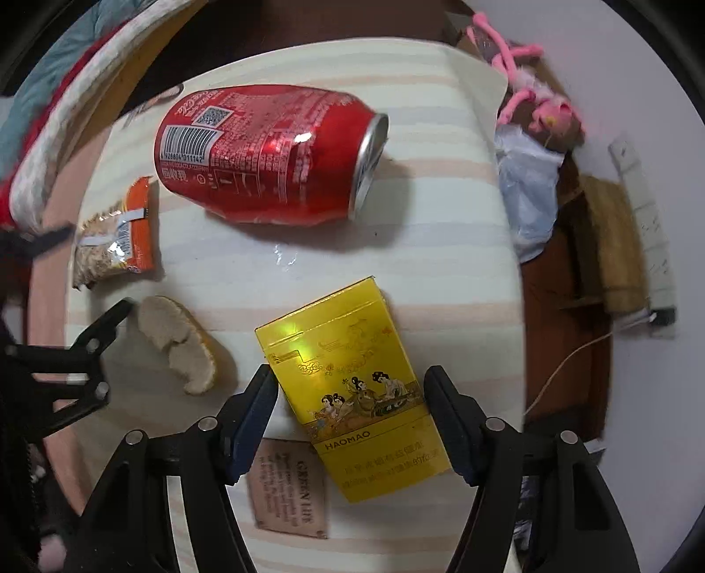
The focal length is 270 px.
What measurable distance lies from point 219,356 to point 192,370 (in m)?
0.018

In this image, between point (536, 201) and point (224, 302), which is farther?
point (536, 201)

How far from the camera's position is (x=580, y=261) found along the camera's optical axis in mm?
432

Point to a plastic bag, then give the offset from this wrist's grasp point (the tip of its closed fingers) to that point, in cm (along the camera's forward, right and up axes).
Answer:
(527,194), offset (30.4, 35.5, 24.9)

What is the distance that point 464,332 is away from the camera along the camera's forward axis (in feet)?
0.390

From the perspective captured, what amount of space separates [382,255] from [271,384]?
7.6cm

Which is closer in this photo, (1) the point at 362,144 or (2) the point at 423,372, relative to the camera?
(1) the point at 362,144

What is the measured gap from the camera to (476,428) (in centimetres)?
7.2

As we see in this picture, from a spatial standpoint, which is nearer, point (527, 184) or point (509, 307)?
point (509, 307)

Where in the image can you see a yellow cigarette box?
(353, 388)

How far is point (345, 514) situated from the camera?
0.114m

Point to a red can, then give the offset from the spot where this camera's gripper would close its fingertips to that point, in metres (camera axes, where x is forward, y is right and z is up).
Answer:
(269, 154), offset (-0.048, -0.029, 0.086)

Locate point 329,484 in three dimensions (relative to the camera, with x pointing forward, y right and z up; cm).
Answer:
(11.7, -1.1, -9.5)

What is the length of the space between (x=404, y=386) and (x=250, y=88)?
0.492ft

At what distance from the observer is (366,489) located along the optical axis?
10.6 cm

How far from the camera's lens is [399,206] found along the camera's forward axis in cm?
12.8

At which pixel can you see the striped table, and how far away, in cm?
(441, 274), 12.3 cm

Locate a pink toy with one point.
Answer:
[533,98]

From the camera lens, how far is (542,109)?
0.344 metres

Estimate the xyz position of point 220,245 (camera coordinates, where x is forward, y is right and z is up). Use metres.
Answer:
(0.136, -0.071, 0.030)

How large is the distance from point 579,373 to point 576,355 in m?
0.050

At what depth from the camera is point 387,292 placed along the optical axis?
12.4 centimetres
